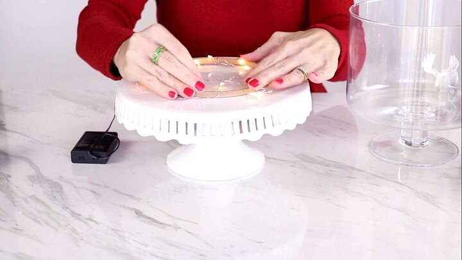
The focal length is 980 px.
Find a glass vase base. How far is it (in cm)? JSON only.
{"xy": [412, 153], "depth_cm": 144.9}
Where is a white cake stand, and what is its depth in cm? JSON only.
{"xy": [212, 126], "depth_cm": 131.4}
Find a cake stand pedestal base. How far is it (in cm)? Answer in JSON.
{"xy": [215, 160], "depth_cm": 139.4}
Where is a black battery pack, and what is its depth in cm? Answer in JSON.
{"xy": [96, 147], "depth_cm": 146.2}
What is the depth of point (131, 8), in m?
1.72
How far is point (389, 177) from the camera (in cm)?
139.2
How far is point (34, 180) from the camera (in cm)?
141.0
